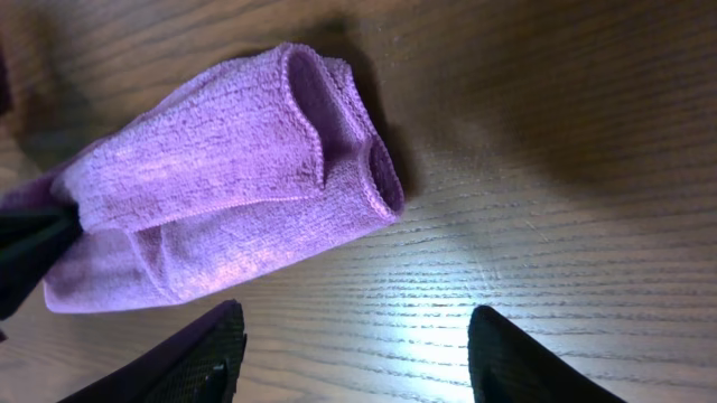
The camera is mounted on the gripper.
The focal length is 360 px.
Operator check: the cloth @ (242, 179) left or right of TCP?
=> left
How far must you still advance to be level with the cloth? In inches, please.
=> 3.4
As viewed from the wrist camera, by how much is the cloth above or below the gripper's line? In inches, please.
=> 0.4 up
